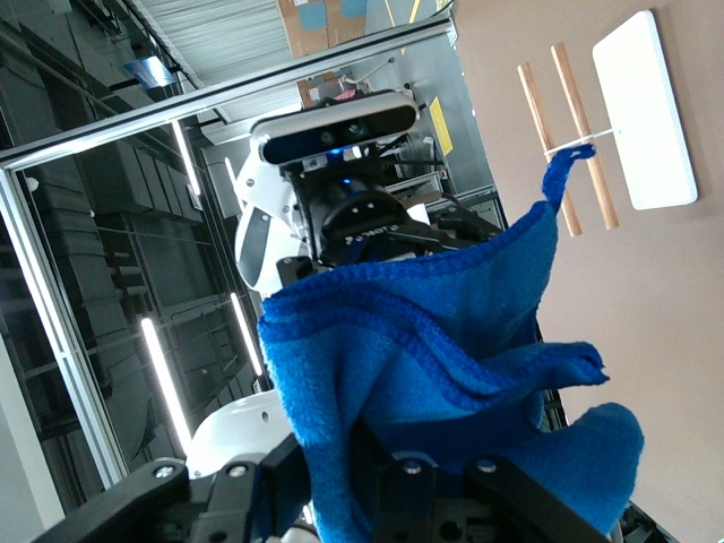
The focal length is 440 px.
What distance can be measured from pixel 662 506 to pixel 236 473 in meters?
1.016

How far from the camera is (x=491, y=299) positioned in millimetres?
135

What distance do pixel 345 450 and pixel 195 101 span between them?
109.3 centimetres

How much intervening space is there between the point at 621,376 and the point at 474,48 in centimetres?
77.7

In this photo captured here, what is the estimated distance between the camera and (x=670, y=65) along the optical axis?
51.8 cm

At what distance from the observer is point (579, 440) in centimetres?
13.5

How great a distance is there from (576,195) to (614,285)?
17.6 centimetres

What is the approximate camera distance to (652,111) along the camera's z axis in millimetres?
556

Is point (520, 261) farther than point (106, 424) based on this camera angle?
No

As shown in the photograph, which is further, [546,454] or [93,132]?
[93,132]

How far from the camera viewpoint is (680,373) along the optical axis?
665 millimetres

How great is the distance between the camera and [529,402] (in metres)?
0.139

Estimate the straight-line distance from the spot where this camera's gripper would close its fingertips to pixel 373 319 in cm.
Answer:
6.1

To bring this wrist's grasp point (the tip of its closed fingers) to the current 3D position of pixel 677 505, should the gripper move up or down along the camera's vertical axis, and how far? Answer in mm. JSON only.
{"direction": "down", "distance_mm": 356}

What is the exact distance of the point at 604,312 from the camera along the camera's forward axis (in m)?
0.822

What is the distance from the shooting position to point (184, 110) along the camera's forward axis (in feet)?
3.416

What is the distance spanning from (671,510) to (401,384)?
960 mm

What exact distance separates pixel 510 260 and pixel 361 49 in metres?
1.092

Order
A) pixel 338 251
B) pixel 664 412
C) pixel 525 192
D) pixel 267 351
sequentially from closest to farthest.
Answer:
pixel 267 351, pixel 338 251, pixel 664 412, pixel 525 192

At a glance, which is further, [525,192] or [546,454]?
[525,192]

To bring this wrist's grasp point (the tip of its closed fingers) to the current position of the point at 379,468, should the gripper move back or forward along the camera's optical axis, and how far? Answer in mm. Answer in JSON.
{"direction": "back", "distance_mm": 54}

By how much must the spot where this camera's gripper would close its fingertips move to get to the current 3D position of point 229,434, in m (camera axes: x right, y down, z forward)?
(-0.096, 0.068, 0.180)

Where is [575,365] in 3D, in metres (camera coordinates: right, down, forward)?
(0.065, 0.029, 0.134)

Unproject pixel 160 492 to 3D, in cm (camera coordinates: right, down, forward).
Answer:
(-4.7, 5.0, 9.9)

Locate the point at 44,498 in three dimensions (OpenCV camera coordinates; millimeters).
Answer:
(-1413, 994, 1917)

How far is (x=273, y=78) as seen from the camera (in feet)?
3.472

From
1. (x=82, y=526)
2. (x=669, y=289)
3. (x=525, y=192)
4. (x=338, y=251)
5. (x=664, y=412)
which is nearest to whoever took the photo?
(x=82, y=526)
